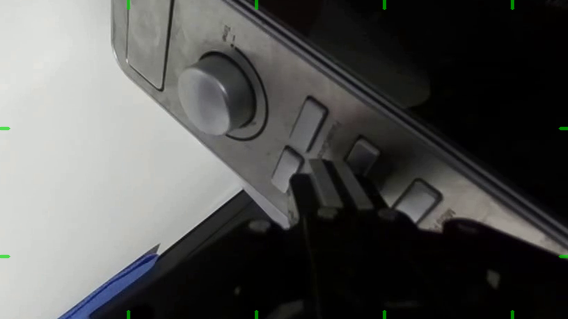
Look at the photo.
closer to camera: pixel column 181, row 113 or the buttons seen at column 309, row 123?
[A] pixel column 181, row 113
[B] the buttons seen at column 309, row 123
[B]
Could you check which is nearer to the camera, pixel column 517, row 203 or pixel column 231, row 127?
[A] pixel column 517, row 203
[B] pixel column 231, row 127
[A]
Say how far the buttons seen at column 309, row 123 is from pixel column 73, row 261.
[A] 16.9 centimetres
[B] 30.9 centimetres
[B]
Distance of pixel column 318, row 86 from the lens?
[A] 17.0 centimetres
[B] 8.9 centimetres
[A]
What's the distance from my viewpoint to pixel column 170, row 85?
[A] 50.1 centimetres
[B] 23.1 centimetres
[B]
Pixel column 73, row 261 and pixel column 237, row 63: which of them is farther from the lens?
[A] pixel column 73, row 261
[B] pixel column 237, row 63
[A]
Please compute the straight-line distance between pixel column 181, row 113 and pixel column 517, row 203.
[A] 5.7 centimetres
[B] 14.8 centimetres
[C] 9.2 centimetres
[B]
